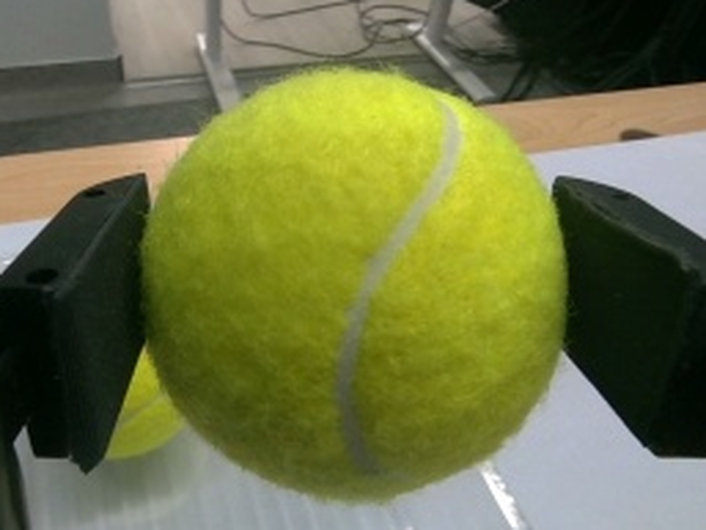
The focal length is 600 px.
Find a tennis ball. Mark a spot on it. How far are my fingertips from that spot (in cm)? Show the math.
Where the fingertips would meet: at (336, 243), depth ≈ 10.8 cm
Tennis ball: at (353, 292), depth ≈ 7.8 cm
Forward = object depth − fingertip depth = 7.8 − 10.8 = -3.0 cm
Right of the fingertips ≈ 0.1 cm
Down from the fingertips ≈ 0.8 cm
Distance = √(forward² + right² + down²) = √((-3.0)² + 0.1² + 0.8²) = 3.1 cm
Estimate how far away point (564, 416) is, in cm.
29.5
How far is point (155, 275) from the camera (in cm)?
9.5
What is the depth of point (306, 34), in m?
2.108
